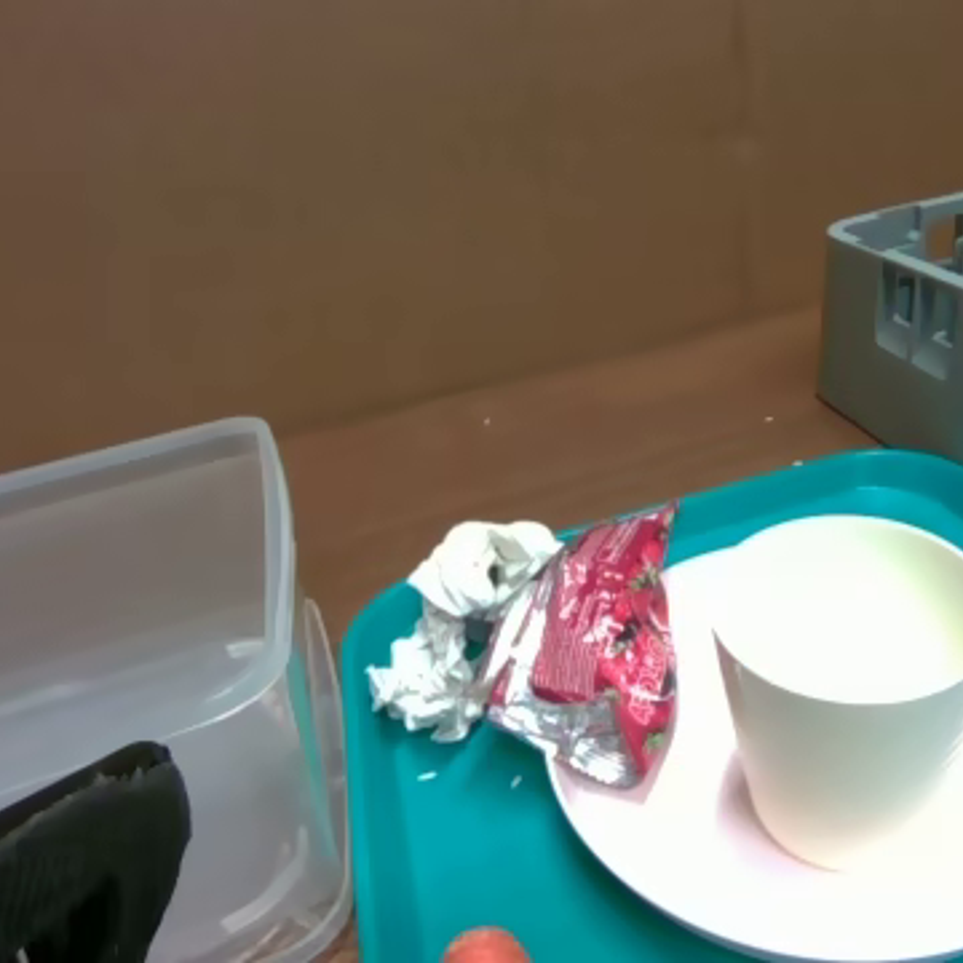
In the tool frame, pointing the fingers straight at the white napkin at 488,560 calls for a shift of 2 in left and 4 in down.
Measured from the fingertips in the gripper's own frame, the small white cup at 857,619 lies 3 in right, 3 in down and 6 in forward.
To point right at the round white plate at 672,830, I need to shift 1 in right and 6 in down.
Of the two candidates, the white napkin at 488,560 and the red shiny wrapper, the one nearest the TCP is the red shiny wrapper.
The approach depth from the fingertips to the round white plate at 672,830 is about 5 in.
